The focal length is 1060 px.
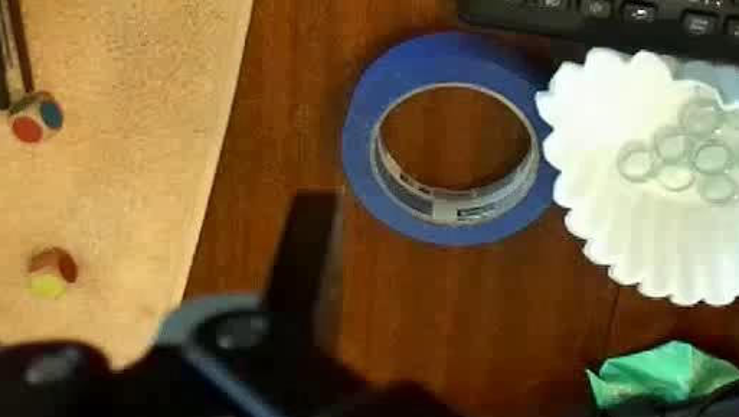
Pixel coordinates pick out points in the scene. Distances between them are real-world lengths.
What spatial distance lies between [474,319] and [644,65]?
209 mm

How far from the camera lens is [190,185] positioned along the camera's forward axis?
0.555 m

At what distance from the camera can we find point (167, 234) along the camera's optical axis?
1.889ft

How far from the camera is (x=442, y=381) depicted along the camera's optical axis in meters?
0.631

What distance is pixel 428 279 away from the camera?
23.00 inches

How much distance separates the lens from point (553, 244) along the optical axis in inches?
21.93

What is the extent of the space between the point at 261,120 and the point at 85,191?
0.106 meters

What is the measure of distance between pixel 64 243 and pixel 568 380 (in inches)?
11.55

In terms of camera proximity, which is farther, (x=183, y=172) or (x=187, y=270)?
(x=187, y=270)

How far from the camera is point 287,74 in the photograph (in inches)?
20.18

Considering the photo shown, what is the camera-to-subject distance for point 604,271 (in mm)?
564

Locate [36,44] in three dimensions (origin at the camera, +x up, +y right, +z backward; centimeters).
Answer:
(8.0, -16.0, -51.3)

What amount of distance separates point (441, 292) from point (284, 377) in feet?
1.582

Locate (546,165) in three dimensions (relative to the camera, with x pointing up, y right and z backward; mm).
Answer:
(21, 86, -512)

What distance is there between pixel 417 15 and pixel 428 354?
0.718 feet

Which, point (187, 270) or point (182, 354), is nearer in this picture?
point (182, 354)

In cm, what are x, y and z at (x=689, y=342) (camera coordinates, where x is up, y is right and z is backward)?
(-7.4, 17.7, -58.5)

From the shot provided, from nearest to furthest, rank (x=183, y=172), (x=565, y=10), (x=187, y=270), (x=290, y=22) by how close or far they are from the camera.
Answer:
1. (x=565, y=10)
2. (x=290, y=22)
3. (x=183, y=172)
4. (x=187, y=270)

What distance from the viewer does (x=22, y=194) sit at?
0.570m

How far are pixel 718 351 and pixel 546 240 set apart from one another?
12.2 cm

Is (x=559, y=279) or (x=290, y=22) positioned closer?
(x=290, y=22)

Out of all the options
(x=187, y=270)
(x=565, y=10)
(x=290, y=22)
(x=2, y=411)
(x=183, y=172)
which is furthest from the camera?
(x=187, y=270)

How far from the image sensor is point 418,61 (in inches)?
18.90
